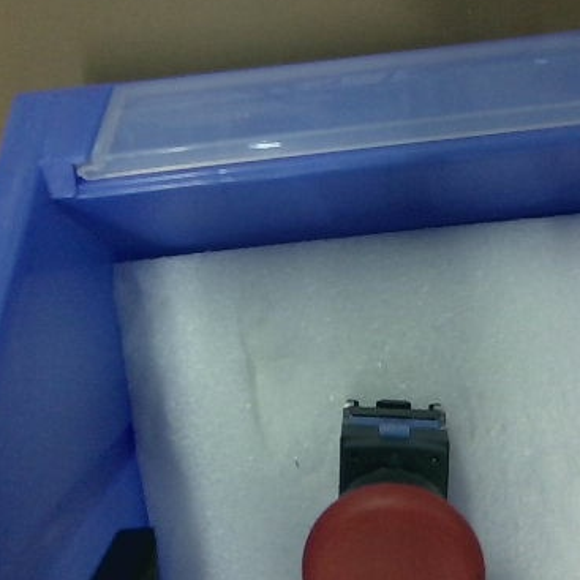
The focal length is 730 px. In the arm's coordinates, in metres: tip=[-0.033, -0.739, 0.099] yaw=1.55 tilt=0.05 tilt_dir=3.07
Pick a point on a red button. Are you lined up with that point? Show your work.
Red button: at (394, 571)
Spot straight below the gripper: (375, 545)
Error right in the image ≈ 0.003 m
Error up in the image ≈ -0.003 m
Image right, in the arm's axes = (cos(yaw), sin(yaw)) = (cos(1.55), sin(1.55)) = (0.021, 1.000)
Image up, in the arm's axes = (-sin(yaw), cos(yaw)) = (-1.000, 0.021)
Move = error right × image right + error up × image up = 0.003 × (0.021, 1.000) + (-0.003) × (-1.000, 0.021) = (0.003, 0.003) m
Goal = tip + move = (-0.033, -0.739) + (0.003, 0.003) = (-0.030, -0.736) m
Length of the move = √(0.003² + 0.003²) = 0.004 m
Lined up (within 0.02 m)? 0.004 < 0.02, so yes
